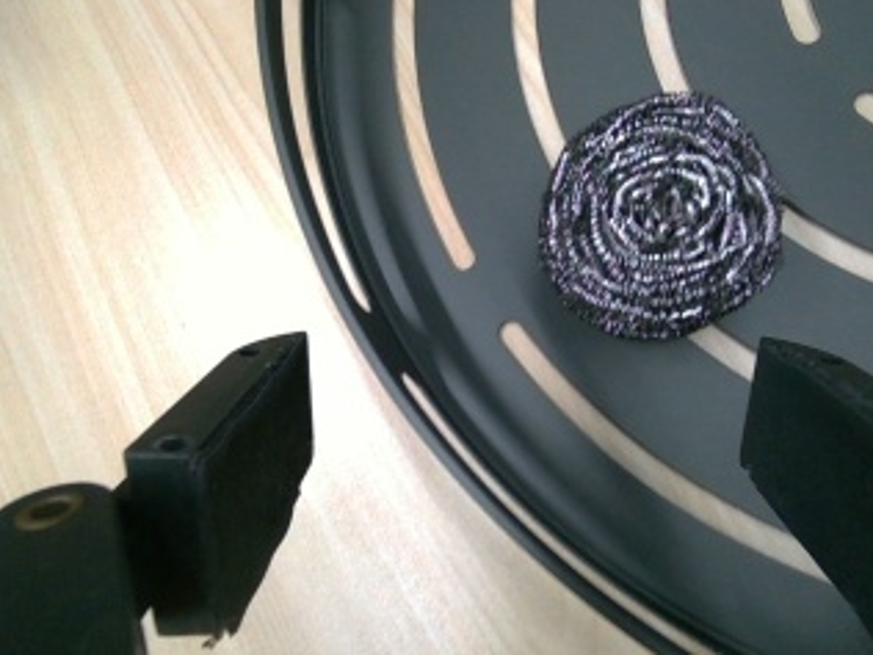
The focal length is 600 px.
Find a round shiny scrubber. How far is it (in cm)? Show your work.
Location: (661, 211)
Endpoints: (547, 273), (767, 163)
Size in the image = √((767 - 547)² + (273 - 163)²) = 246 px
Real size ≈ 5.8 cm
Depth = focal length × real size / size in the image = 600 × 5.8 / 246 = 14.1 cm
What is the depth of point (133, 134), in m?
0.216
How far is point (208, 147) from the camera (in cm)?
21.0
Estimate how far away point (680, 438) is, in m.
0.171
